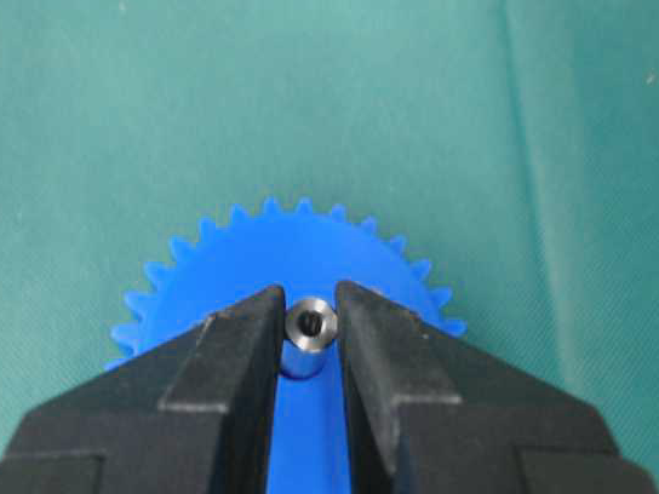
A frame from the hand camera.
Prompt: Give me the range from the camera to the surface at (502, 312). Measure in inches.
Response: 8.6 inches.

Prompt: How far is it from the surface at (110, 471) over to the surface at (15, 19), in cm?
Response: 19.7 centimetres.

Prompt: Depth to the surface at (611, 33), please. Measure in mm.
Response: 255 millimetres.

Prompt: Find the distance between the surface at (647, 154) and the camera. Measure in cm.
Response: 24.1 centimetres.

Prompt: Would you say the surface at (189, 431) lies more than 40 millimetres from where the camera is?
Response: Yes.

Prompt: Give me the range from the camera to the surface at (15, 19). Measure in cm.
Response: 23.5 centimetres.

